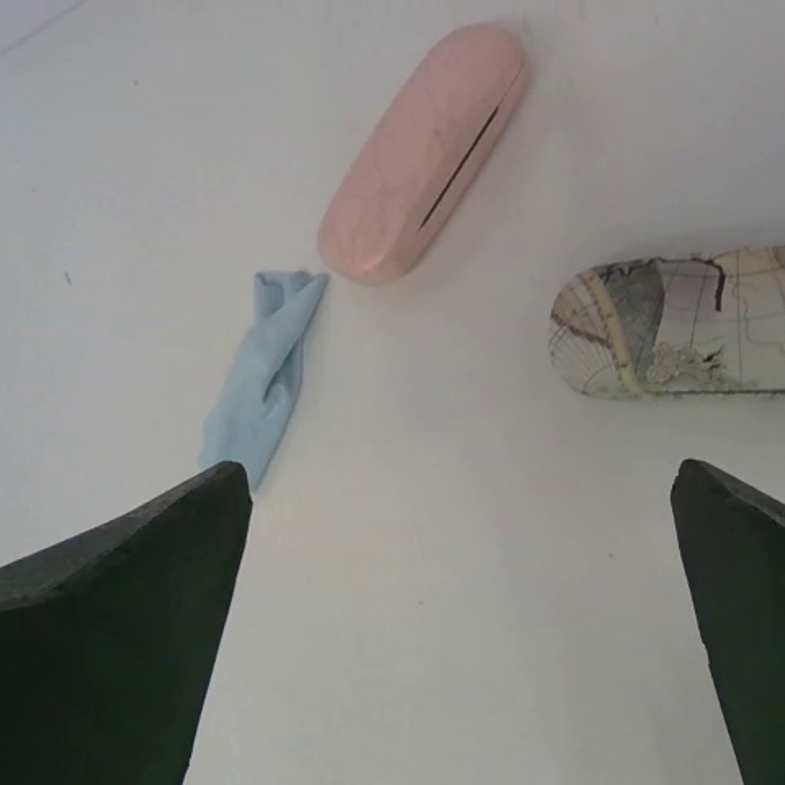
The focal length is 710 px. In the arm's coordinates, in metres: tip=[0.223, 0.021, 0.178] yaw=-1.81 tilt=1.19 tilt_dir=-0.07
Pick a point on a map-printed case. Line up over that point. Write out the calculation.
Map-printed case: pixel (758, 318)
Where the gripper would land: (620, 529)
Gap right in the image ≈ 0.064 m
Gap up in the image ≈ 0.075 m
Image right, in the arm's axes = (cos(yaw), sin(yaw)) = (cos(-1.81), sin(-1.81)) = (-0.237, -0.972)
Image up, in the arm's axes = (-sin(yaw), cos(yaw)) = (0.972, -0.237)
Move = gap right × image right + gap up × image up = 0.064 × (-0.237, -0.972) + 0.075 × (0.972, -0.237) = (0.058, -0.080) m
New position = tip + move = (0.223, 0.021) + (0.058, -0.080) = (0.281, -0.059) m
Length of the move = √(0.058² + (-0.080)²) = 0.099 m
Lined up before moving (within 0.02 m)? 0.099 ≥ 0.02, so no
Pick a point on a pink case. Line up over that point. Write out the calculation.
Pink case: pixel (427, 151)
Where the gripper would land: (620, 529)
Gap right in the image ≈ -0.083 m
Gap up in the image ≈ 0.192 m
Image right, in the arm's axes = (cos(yaw), sin(yaw)) = (cos(-1.81), sin(-1.81)) = (-0.237, -0.972)
Image up, in the arm's axes = (-sin(yaw), cos(yaw)) = (0.972, -0.237)
Move = gap right × image right + gap up × image up = -0.083 × (-0.237, -0.972) + 0.192 × (0.972, -0.237) = (0.206, 0.035) m
New position = tip + move = (0.223, 0.021) + (0.206, 0.035) = (0.429, 0.056) m
Length of the move = √(0.206² + 0.035²) = 0.209 m
Lined up before moving (within 0.02 m)? 0.209 ≥ 0.02, so no
